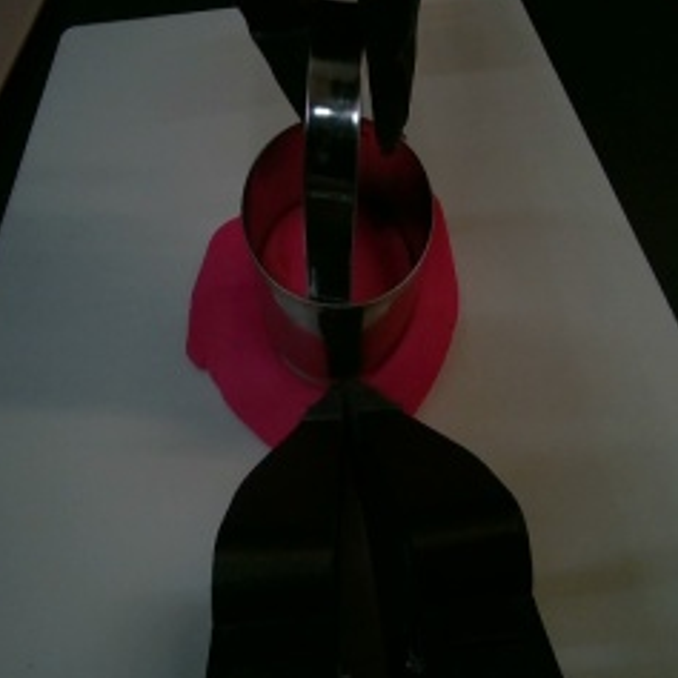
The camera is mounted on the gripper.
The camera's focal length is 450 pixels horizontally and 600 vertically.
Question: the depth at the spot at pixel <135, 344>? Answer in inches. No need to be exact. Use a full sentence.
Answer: The spot at pixel <135, 344> is at a depth of 7 in.

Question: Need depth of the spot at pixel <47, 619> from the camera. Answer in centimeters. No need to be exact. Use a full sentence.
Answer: The distance between the lens and the spot at pixel <47, 619> is 13 cm.

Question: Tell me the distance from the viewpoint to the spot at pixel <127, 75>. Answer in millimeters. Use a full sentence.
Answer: From the viewpoint of this photo, the spot at pixel <127, 75> is 246 mm away.

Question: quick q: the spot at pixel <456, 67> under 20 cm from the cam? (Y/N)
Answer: N

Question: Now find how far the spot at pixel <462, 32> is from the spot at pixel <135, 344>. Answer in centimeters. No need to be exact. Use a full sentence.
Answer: The vector from the spot at pixel <135, 344> to the spot at pixel <462, 32> has a length of 22 cm.

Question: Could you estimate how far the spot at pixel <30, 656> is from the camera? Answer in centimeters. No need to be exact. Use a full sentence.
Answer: The spot at pixel <30, 656> appears at a camera distance of 13 cm.

